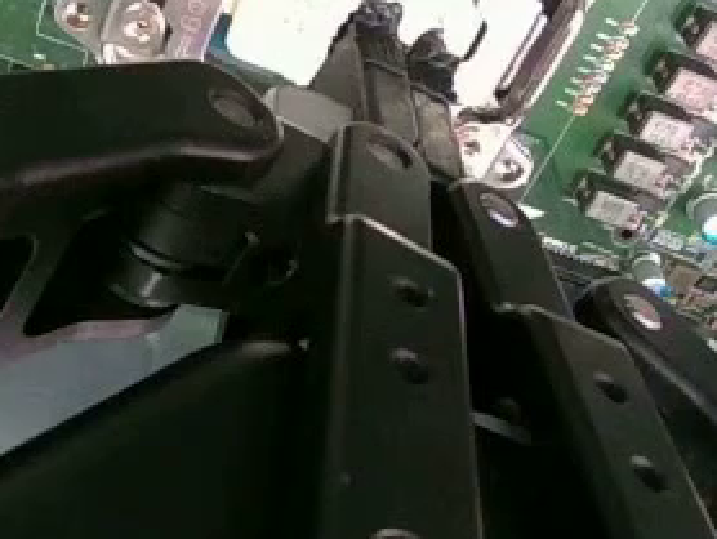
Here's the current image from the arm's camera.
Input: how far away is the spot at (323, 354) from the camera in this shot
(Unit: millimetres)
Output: 83
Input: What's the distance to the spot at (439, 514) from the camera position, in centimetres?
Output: 7.1
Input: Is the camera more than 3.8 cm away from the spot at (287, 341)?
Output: yep
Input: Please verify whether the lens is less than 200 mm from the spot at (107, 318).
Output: yep
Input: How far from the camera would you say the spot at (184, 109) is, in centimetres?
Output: 10.5
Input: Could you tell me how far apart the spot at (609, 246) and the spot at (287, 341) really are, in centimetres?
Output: 15.4
